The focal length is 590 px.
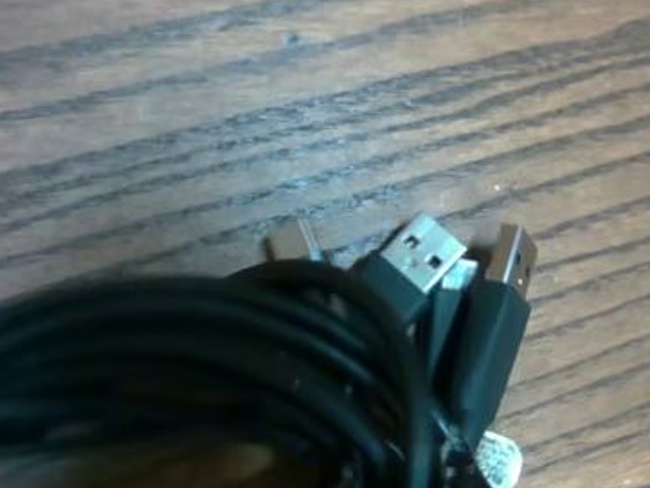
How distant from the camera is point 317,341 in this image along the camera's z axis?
0.106m

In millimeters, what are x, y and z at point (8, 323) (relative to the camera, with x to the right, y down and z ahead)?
(-54, 14, 109)

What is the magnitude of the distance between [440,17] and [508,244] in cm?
5.3

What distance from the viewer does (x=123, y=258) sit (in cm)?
11.5

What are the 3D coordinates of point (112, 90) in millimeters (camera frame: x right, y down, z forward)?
(-39, -29, 118)

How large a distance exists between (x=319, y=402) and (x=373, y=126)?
0.059 metres

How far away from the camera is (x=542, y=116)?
13.2 centimetres

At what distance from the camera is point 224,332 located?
0.108m

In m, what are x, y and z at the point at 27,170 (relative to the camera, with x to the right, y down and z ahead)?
(-0.053, -0.013, 0.114)

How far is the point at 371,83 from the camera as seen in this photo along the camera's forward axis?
0.414 ft

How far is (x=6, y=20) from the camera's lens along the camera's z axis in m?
0.117

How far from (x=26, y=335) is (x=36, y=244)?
0.017m

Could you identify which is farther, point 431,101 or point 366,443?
point 431,101

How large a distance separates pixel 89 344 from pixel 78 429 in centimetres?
1.5

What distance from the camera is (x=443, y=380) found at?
0.113 m

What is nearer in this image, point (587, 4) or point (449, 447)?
point (449, 447)

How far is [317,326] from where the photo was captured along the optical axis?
10.6 centimetres

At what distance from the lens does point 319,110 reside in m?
0.124

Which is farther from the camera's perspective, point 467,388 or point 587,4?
point 587,4

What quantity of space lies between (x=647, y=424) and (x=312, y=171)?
97mm
